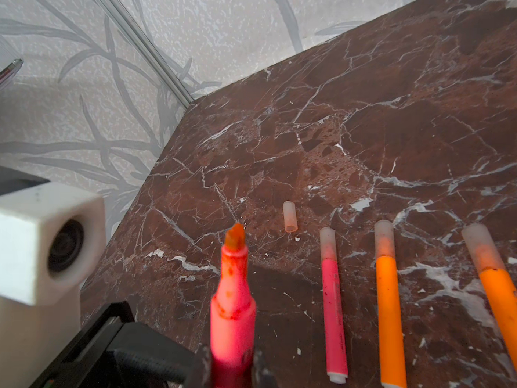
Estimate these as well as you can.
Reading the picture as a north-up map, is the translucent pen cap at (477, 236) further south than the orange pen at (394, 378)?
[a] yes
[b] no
b
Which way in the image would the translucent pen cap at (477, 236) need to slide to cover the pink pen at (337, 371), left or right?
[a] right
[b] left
b
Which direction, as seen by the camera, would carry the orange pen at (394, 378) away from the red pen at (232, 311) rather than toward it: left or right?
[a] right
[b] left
a
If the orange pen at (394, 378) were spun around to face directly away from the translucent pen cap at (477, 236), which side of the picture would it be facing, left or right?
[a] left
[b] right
a
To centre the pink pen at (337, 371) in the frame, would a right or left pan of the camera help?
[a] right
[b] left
a
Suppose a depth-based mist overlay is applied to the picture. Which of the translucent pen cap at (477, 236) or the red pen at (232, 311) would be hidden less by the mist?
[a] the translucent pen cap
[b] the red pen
b
